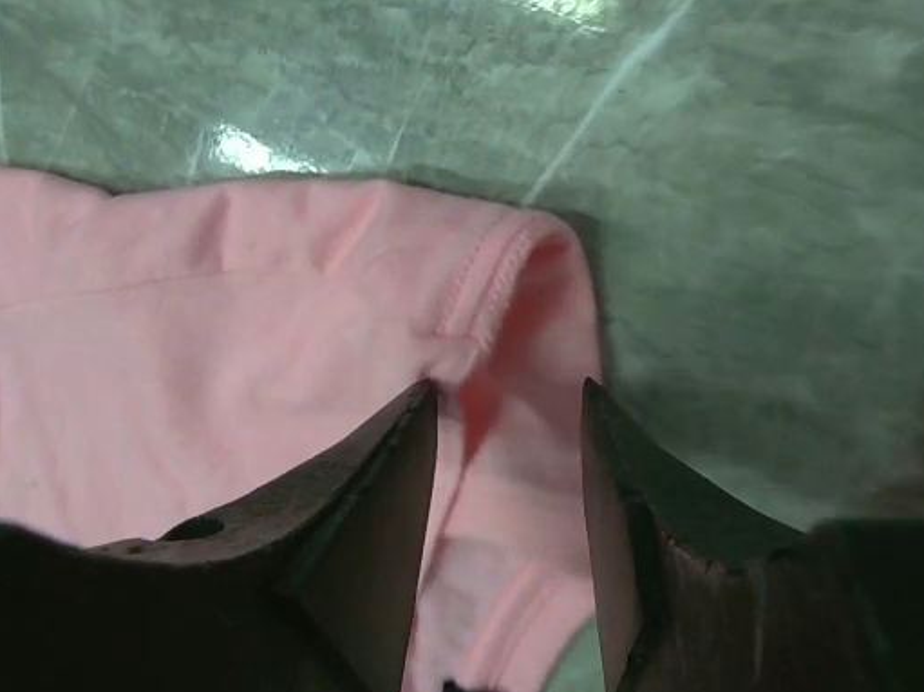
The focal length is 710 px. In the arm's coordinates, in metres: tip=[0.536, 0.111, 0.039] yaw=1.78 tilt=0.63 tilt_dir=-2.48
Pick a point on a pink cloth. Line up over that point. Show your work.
Pink cloth: pixel (152, 351)
Where the gripper would land: (528, 372)
Error right in the image ≈ -0.111 m
Error up in the image ≈ -0.008 m, ignoring height (the point only appears above the landing spot because of the viewpoint)
Image right, in the arm's axes = (cos(yaw), sin(yaw)) = (cos(1.78), sin(1.78)) = (-0.208, 0.978)
Image up, in the arm's axes = (-sin(yaw), cos(yaw)) = (-0.978, -0.208)
Move = error right * image right + error up * image up = -0.111 * (-0.208, 0.978) + (-0.008) * (-0.978, -0.208) = (0.031, -0.107) m
Goal = tip + move = (0.536, 0.111) + (0.031, -0.107) = (0.567, 0.004) m
Distance to move = sqrt(0.031^2 + (-0.107)^2) = 0.111 m
Already lined up (within 0.02 m)? 0.111 >= 0.02, so no
